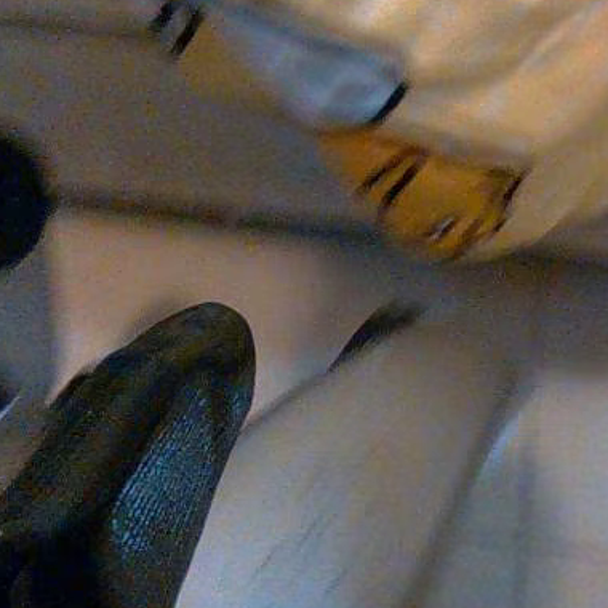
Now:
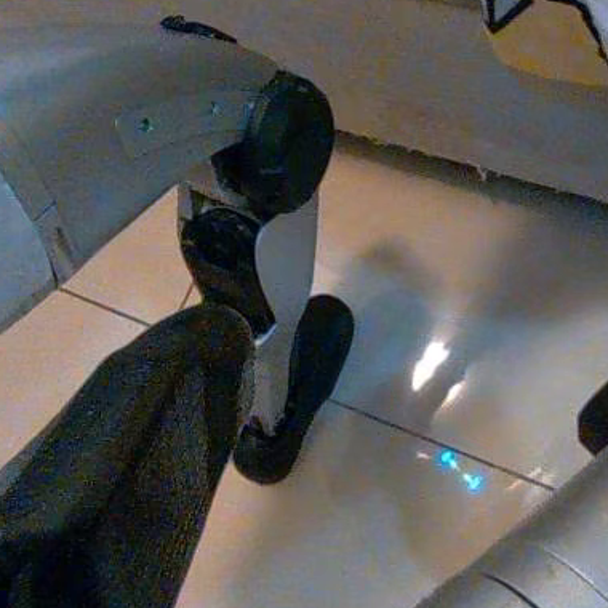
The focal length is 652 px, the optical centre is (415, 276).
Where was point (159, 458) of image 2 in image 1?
on the gripper
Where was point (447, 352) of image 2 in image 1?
hidden
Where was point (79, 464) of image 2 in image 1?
on the gripper
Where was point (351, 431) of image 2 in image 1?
hidden
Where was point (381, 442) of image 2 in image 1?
hidden
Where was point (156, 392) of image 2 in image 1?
on the gripper
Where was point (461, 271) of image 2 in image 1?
hidden
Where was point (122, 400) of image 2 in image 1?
on the gripper
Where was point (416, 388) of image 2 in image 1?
hidden
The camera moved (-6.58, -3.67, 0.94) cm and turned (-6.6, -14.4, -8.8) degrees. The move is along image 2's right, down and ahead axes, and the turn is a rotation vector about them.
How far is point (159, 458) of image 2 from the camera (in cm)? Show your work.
In image 1: it moves with the camera, so can't triangulate
Depth ≈ 7.0 cm
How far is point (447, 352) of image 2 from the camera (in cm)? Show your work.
In image 1: hidden, so can't triangulate
Depth ≈ 64.4 cm
